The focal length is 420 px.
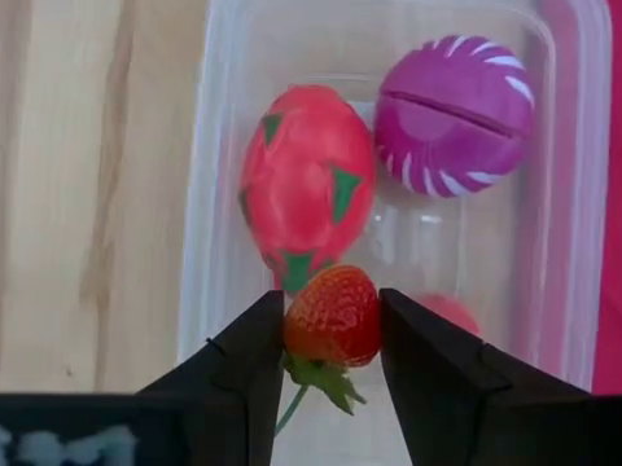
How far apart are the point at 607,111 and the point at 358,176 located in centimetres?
12.1

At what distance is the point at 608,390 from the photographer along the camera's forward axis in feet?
0.580

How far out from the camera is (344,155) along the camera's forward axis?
0.449 ft

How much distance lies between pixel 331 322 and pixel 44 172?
155 mm

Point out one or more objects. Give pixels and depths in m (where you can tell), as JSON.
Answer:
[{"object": "purple striped ball", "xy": [455, 114], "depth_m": 0.137}, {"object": "tiny strawberry", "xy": [329, 311], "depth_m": 0.096}, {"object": "clear tupperware", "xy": [560, 155]}]

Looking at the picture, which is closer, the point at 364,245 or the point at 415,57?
the point at 415,57

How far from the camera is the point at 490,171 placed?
14.0cm

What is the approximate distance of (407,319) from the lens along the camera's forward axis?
8.6 centimetres

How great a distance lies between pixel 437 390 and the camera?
0.236ft

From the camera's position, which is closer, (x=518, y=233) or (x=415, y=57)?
(x=415, y=57)

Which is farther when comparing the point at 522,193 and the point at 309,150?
the point at 522,193

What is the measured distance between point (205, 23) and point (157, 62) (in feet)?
0.089

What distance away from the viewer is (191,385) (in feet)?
0.190

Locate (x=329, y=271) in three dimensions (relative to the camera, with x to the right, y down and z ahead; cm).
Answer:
(0.4, 0.9, 10.4)

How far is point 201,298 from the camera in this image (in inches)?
6.98

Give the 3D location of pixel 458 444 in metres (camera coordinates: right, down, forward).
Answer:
(0.023, 0.033, 0.066)

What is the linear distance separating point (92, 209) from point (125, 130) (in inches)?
1.47

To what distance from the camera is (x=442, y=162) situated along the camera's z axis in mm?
141
